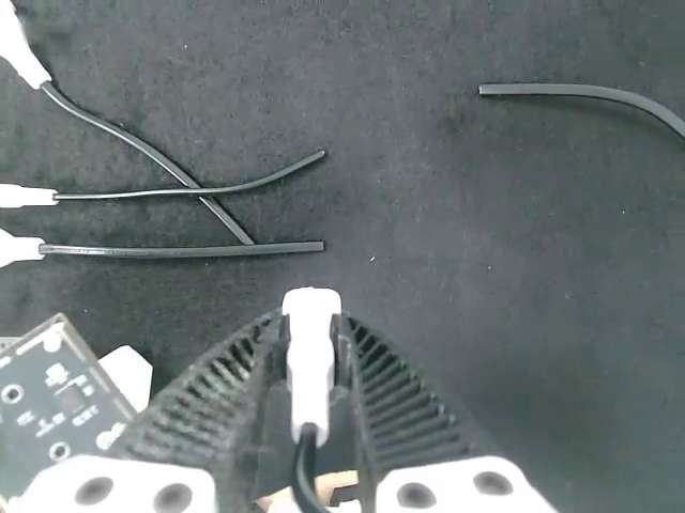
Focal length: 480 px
Compute the depth difference, the surface at (x=194, y=249) minus the held plug at (x=309, y=362). No need to be exact. Depth difference is 113mm.
Checking: how far is the surface at (x=71, y=234) from my camera right now? No need to be exact. I'd say 232mm.
distance the surface at (x=71, y=234) and the held plug at (x=309, y=362)
No need to be exact. Best guess: 169mm.
From the viewpoint of this shot, is the surface at (x=335, y=469) under 590mm away? (Y/N) Y
How much distance separates the camera from the surface at (x=410, y=135)? No need to be exact. It's 224mm away.
I need the actual distance from the surface at (x=335, y=469) to the surface at (x=45, y=198), not the on-screen one. No need to be exact. Roughly 188mm in a straight line.
Is the surface at (x=167, y=88) in excess of 110mm from the lens? (Y/N) Y
